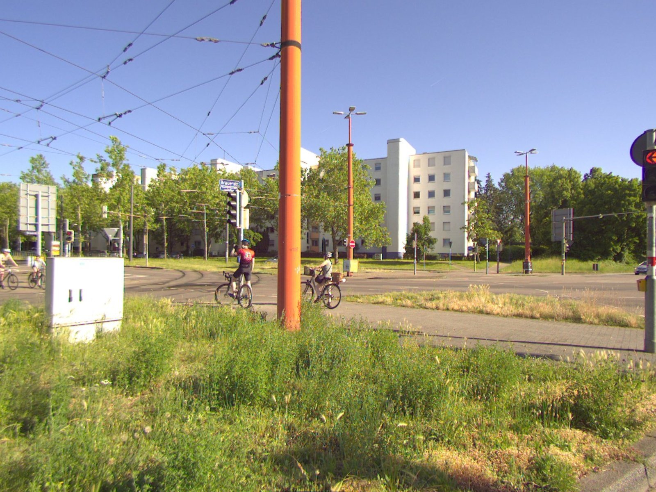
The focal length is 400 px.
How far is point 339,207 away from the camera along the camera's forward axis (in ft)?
168

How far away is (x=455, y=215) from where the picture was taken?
70865mm

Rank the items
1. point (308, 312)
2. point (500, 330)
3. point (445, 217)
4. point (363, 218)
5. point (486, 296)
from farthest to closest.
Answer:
point (445, 217) > point (363, 218) > point (486, 296) > point (500, 330) > point (308, 312)

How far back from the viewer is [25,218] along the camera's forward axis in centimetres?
2819

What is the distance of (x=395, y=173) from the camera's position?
234ft

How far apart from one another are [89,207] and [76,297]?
73.2 metres

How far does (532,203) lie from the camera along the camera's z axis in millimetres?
79173

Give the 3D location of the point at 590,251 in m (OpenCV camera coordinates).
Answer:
(37.36, 0.75, 59.31)

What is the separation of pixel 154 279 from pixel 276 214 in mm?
19000

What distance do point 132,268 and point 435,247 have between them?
52.1m

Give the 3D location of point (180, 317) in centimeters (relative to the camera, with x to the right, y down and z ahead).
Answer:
(-300, 139, 808)

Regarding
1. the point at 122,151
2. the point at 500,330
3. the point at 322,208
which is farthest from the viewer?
the point at 322,208

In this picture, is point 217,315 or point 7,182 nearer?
point 217,315

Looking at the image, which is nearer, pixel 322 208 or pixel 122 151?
pixel 122 151

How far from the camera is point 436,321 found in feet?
30.1

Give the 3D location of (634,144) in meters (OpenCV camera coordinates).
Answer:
(5.19, -1.66, 7.09)

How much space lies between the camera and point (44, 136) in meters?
13.9

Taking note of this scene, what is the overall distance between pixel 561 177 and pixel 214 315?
3311 inches

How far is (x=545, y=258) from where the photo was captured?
55.6 m

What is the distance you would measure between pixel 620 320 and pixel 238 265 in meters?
9.60

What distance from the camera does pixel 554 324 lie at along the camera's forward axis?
29.3 ft

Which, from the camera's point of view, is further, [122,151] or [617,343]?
[122,151]

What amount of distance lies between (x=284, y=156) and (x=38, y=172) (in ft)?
202
